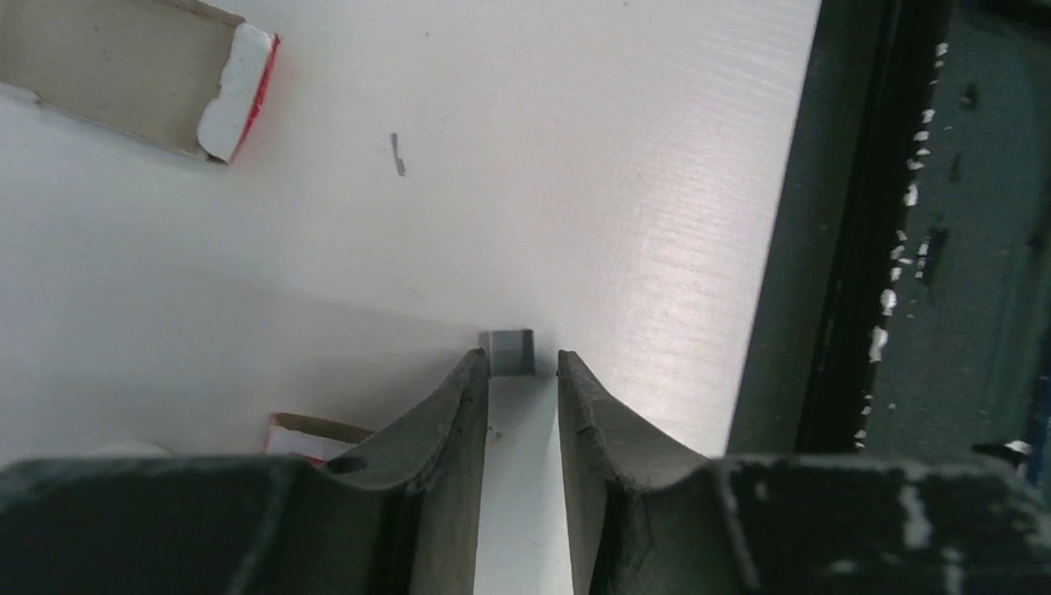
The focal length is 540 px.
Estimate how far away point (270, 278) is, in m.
0.15
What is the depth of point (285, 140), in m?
0.15
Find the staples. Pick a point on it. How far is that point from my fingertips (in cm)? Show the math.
Where the fingertips would meet: at (522, 364), depth ≈ 14.9 cm
Staples: at (511, 351), depth ≈ 15.5 cm
Forward = object depth − fingertip depth = 15.5 − 14.9 = 0.6 cm
Right of the fingertips ≈ -0.3 cm
Down from the fingertips ≈ -0.3 cm
Distance = √(forward² + right² + down²) = √(0.6² + (-0.3)² + (-0.3)²) = 0.7 cm
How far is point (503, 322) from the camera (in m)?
0.15
